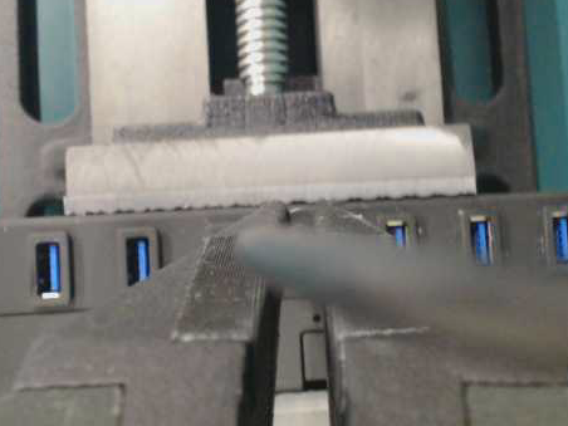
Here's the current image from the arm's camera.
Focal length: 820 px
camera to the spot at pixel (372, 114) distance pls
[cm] I'd say 20.7 centimeters.
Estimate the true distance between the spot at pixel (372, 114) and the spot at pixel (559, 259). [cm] Around 5.9 centimeters, point to point.
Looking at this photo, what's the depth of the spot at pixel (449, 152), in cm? 20.1 centimeters, roughly.
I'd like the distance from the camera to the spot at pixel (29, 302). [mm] Estimated at 193 millimeters.
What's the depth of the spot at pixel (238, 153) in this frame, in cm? The camera is 20.0 centimeters from the spot at pixel (238, 153).
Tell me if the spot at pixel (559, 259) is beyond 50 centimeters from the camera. no
